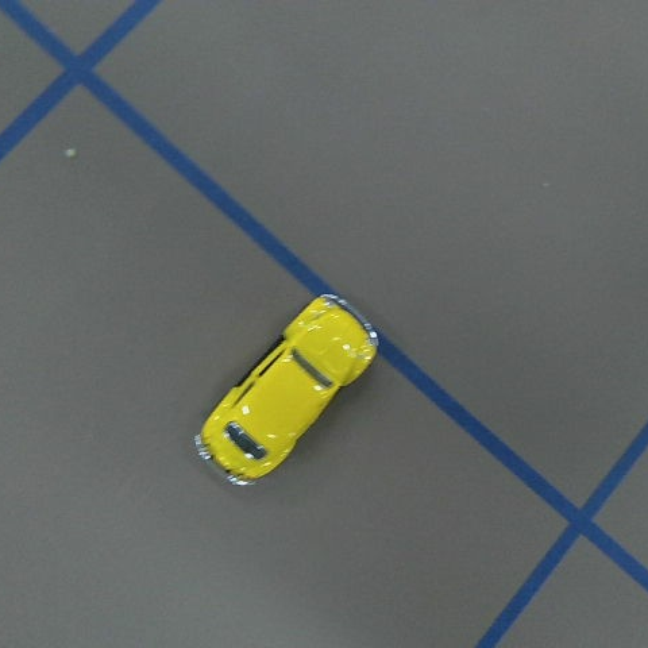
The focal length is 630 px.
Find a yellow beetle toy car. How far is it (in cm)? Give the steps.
Location: (321, 351)
Edges: (256, 363), (316, 417)
Size in pixels = sqrt((316 - 256)^2 + (417 - 363)^2) = 81 px
Physical size: about 4.4 cm
Distance = focal length * physical size / size in pixels = 630 * 4.4 / 81 = 34.2 cm
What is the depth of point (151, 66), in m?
0.349
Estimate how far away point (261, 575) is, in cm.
35.9
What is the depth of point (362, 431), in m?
0.368
